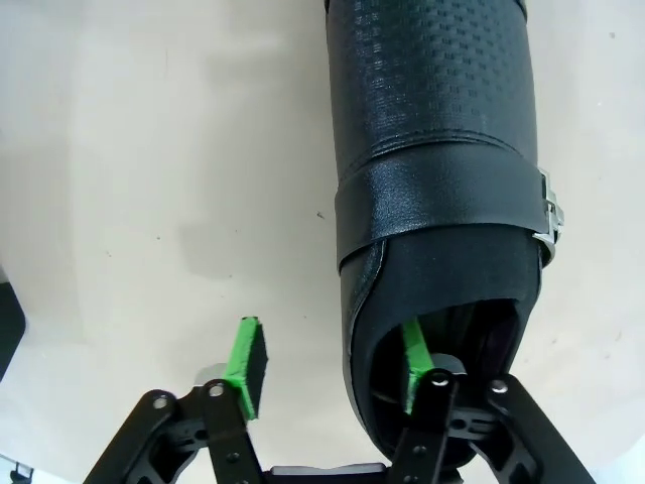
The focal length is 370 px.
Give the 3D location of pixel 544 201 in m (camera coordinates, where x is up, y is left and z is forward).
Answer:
(0.015, -0.067, 0.097)

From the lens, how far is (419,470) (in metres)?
0.069

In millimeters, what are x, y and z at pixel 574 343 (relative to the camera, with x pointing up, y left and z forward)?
(-71, -193, 228)

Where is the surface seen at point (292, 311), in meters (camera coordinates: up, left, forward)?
(-0.034, 0.018, 0.208)

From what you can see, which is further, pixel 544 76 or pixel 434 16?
pixel 544 76

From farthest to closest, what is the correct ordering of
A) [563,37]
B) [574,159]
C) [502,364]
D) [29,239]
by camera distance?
1. [29,239]
2. [574,159]
3. [563,37]
4. [502,364]

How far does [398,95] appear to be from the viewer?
95 mm

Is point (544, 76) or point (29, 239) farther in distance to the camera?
point (29, 239)

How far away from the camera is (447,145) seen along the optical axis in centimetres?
8.9

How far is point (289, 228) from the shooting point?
18.4cm

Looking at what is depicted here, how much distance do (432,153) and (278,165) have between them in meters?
0.094

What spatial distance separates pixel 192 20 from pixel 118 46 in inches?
1.59

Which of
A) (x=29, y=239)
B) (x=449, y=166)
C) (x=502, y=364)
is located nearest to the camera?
(x=449, y=166)

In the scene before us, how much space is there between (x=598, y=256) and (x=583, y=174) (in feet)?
0.206

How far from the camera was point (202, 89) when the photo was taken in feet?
0.494

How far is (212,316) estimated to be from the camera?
8.27 inches

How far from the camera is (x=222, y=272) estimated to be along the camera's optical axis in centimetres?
19.6

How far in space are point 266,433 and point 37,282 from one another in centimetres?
20.8

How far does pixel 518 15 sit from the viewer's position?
0.329ft

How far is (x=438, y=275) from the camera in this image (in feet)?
0.281

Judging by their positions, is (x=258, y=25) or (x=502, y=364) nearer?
(x=502, y=364)

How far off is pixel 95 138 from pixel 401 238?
0.164 m

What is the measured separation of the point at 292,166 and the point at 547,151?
0.438 feet
